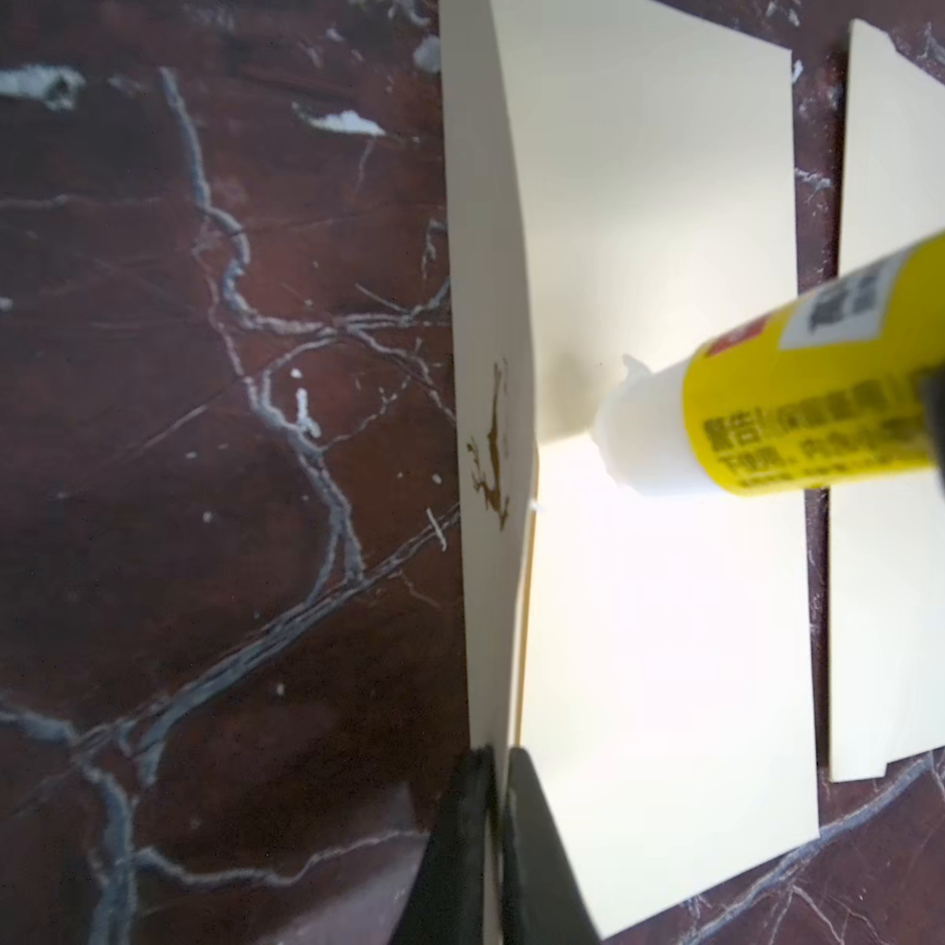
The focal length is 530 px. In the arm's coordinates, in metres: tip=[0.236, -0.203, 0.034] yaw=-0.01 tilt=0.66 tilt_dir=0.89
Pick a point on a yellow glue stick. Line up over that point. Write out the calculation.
Yellow glue stick: at (798, 394)
Going straight down, the gripper lands at: (490, 770)
Gap right in the image: about 0.022 m
Gap up in the image: about 0.058 m
Image right, in the arm's axes = (cos(yaw), sin(yaw)) = (cos(-0.01), sin(-0.01)) = (1.000, -0.010)
Image up, in the arm's axes = (-sin(yaw), cos(yaw)) = (0.010, 1.000)
Move = gap right * image right + gap up * image up = 0.022 * (1.000, -0.010) + 0.058 * (0.010, 1.000) = (0.023, 0.058) m
New position = tip + move = (0.236, -0.203) + (0.023, 0.058) = (0.259, -0.145) m
Distance to move = sqrt(0.023^2 + 0.058^2) = 0.062 m
Lined up to begin with (within 0.02 m)? 0.062 >= 0.02, so no
